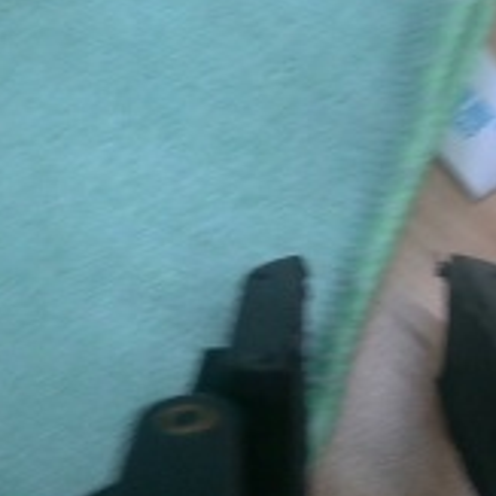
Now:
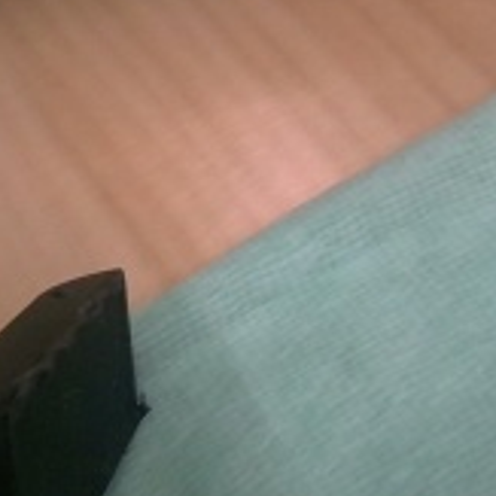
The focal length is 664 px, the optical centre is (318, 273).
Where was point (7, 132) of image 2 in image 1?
out of view
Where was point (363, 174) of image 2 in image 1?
out of view
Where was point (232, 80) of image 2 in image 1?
out of view
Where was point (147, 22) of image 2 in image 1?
out of view
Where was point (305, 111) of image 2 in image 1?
out of view
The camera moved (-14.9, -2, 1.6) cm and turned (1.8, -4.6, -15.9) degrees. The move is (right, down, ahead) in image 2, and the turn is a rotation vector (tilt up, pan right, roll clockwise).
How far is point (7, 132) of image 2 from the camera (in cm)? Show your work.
Match in image 1: out of view, so can't triangulate
Depth by eye ≈ 12.6 cm
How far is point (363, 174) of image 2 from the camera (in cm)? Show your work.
Match in image 1: out of view, so can't triangulate
Depth by eye ≈ 12.3 cm
